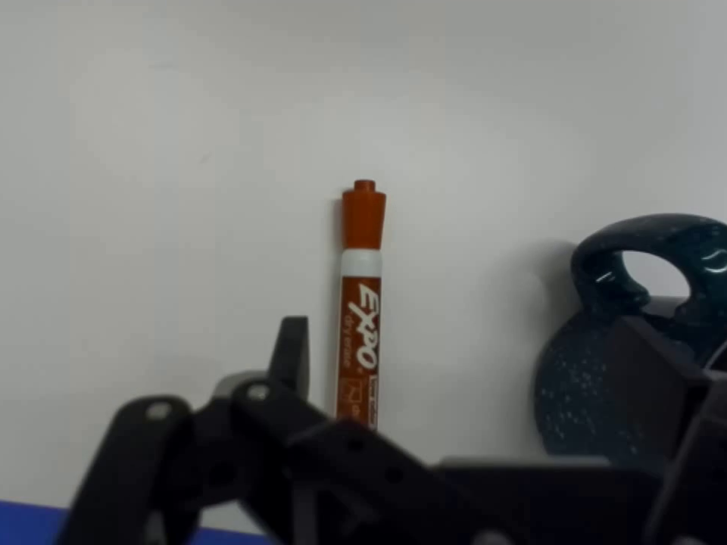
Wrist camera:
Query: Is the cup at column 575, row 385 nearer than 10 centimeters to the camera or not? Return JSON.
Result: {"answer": false}
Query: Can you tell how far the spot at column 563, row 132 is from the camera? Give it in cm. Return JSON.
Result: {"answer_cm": 26.4}
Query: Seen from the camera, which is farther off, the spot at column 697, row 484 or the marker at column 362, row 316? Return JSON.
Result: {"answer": "marker at column 362, row 316"}
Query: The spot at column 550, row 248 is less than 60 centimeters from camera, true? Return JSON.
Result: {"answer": true}
